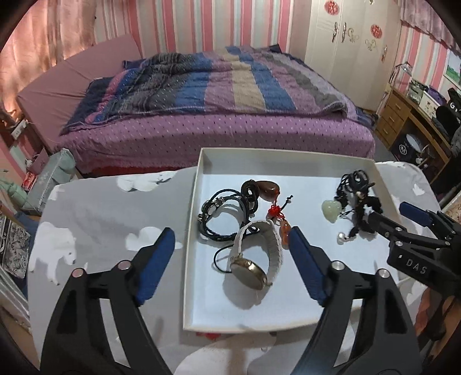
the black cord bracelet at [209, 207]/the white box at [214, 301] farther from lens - the black cord bracelet
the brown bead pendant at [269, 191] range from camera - 24.7cm
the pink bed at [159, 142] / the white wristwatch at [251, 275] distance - 84.1cm
